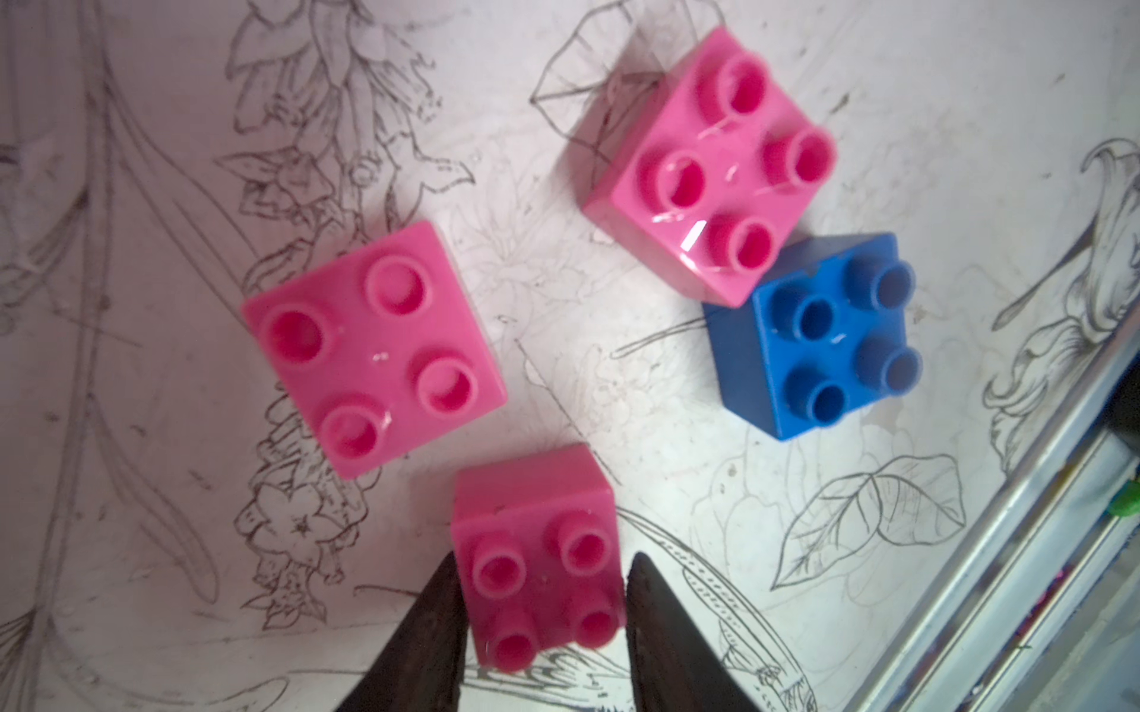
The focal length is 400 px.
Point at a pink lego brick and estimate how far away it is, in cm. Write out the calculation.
Location: (370, 337)
Edge pixels: (289, 394), (471, 311)
Span in the image = √((471 − 289)² + (394 − 311)²) = 200 px
Physical span ≈ 3.1 cm
Depth = focal length × physical span / span in the image = 400 × 3.1 / 200 = 6.2 cm
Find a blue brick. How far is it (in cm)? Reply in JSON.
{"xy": [813, 354], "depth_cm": 8.0}
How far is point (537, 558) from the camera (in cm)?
8.0
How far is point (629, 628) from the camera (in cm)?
8.7
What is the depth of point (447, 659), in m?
0.075
